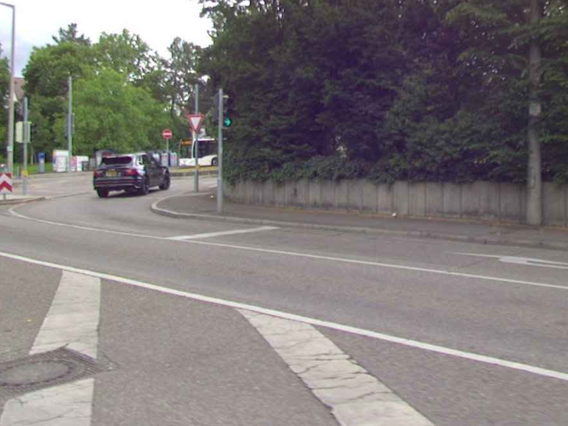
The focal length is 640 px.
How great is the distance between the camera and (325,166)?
1738cm

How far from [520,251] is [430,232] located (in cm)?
205

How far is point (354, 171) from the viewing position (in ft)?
55.3

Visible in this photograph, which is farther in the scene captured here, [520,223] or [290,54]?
[290,54]

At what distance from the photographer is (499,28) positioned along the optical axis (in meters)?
12.7

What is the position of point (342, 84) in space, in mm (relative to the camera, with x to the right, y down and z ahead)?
(1552, -3272, 16538)

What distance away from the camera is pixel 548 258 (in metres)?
9.29

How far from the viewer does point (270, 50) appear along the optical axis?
1773 cm

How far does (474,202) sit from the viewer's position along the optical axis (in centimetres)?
1437

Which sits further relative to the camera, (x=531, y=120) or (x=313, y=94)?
(x=313, y=94)

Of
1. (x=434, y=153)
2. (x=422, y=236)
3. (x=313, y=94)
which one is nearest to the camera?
(x=422, y=236)

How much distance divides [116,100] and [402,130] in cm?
5670

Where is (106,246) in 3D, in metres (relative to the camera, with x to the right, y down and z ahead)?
(-3.11, 0.55, 11.77)

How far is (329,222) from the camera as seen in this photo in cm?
1453

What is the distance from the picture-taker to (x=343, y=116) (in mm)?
17074

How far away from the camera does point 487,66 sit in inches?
631

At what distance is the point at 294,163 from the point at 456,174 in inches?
214

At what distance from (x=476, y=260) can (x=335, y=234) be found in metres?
4.11

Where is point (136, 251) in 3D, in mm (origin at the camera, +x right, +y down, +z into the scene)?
(-2439, 598, 11096)

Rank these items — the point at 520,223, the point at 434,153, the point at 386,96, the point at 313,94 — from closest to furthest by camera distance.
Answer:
1. the point at 520,223
2. the point at 434,153
3. the point at 386,96
4. the point at 313,94

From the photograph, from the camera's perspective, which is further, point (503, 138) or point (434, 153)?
point (434, 153)

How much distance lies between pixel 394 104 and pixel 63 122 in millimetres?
55088

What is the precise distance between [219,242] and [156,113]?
6687 cm
